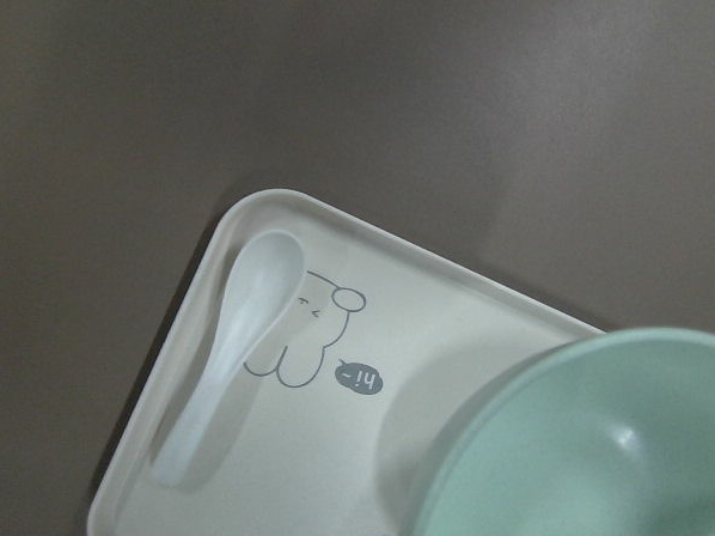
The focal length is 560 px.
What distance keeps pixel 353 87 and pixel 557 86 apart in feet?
0.389

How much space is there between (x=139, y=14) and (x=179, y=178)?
8.3cm

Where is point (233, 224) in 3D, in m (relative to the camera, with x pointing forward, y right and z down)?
(0.287, -0.064, -0.023)

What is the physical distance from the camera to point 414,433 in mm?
317

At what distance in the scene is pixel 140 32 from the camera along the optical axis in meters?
0.280

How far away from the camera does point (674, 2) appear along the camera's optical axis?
32.8 cm

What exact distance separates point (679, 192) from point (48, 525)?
1.321 feet

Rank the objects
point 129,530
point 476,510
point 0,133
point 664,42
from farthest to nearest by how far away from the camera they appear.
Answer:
point 664,42 > point 129,530 > point 0,133 > point 476,510

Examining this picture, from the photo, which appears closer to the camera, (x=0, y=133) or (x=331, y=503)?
(x=0, y=133)

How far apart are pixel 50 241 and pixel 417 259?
0.190 metres

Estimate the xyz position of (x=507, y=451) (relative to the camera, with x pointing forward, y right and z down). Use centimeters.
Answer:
(18.9, 5.1, 6.3)

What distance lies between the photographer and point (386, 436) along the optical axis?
0.315 m

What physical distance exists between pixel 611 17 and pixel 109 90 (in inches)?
11.04

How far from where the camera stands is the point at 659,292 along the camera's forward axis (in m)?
0.339

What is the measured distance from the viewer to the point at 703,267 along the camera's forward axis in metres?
0.343

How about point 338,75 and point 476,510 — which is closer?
point 476,510

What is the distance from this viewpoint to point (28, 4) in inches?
10.66

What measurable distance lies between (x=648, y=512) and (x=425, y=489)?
9.6cm

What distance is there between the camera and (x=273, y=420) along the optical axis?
303 millimetres

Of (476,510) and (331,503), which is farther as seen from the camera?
(331,503)

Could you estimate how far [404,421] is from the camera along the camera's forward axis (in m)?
0.316

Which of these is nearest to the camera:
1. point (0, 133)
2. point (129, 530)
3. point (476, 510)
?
point (476, 510)

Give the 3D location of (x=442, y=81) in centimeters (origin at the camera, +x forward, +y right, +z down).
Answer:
(30.8, 4.7, -10.3)
